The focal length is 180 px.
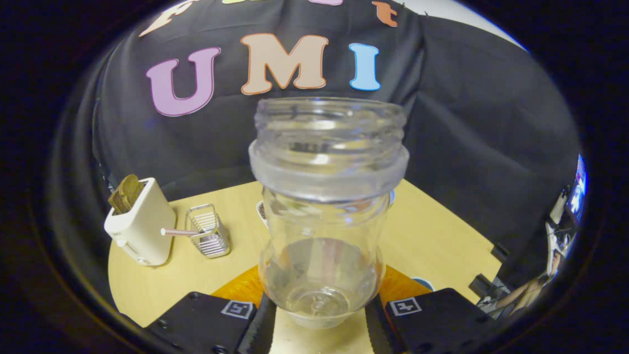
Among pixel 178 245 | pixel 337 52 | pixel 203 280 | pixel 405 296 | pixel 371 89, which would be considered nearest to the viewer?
pixel 405 296

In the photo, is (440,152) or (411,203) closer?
(411,203)

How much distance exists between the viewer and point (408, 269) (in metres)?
0.32

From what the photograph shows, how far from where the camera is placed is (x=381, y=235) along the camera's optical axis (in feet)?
1.42

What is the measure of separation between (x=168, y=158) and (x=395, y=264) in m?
0.85

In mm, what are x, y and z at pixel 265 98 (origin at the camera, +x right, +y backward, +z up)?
(-183, -606, 338)

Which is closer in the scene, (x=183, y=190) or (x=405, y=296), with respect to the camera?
(x=405, y=296)

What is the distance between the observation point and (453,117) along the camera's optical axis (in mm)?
686

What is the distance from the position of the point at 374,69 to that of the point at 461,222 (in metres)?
0.83

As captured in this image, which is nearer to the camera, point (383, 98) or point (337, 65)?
point (337, 65)

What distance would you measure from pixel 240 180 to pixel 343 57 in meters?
0.76

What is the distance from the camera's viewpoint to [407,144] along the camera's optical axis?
1005 mm

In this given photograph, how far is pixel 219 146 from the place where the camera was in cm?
62.9

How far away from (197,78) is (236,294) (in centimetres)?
71.7

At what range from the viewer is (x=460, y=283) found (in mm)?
237

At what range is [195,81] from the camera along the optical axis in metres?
0.46

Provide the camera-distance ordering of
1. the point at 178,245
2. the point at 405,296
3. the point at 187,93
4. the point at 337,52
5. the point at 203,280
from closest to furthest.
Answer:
the point at 405,296 → the point at 203,280 → the point at 178,245 → the point at 187,93 → the point at 337,52

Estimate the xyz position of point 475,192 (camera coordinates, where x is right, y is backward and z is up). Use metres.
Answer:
(0.817, -0.655, -0.075)

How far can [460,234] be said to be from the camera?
0.38m

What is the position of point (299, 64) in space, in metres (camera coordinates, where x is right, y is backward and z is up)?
(-0.065, -0.579, 0.500)

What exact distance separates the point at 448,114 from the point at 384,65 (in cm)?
43.9

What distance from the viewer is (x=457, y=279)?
0.25 meters

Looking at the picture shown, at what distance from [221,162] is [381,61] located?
916 millimetres
